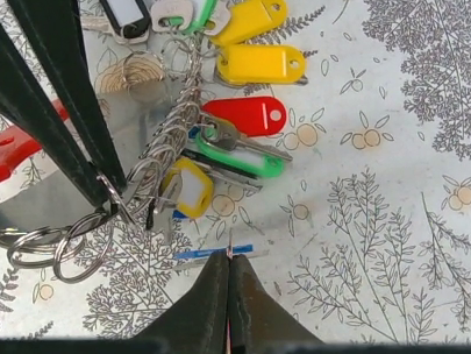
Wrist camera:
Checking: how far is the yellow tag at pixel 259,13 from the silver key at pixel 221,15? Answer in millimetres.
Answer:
~21 millimetres
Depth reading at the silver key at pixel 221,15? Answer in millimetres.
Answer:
~254 millimetres
